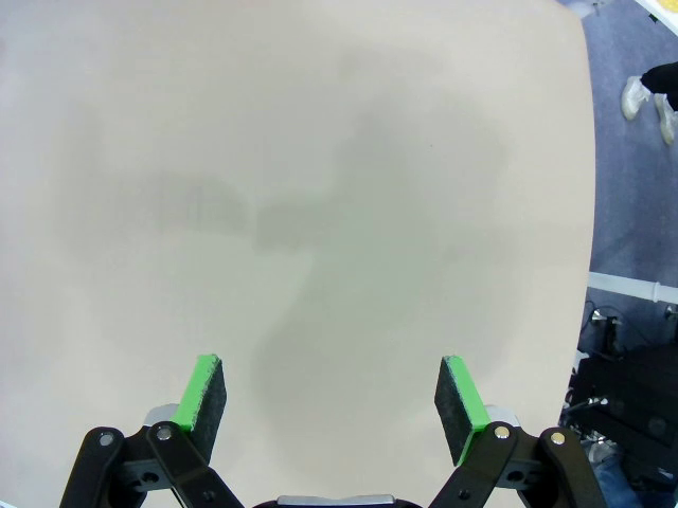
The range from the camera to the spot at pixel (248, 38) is 253 mm.
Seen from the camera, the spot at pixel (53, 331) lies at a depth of 243 mm.
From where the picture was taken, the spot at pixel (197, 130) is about 252 mm away.
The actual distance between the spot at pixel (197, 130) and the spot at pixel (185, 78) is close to 44 mm.
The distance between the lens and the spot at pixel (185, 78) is 248 mm.
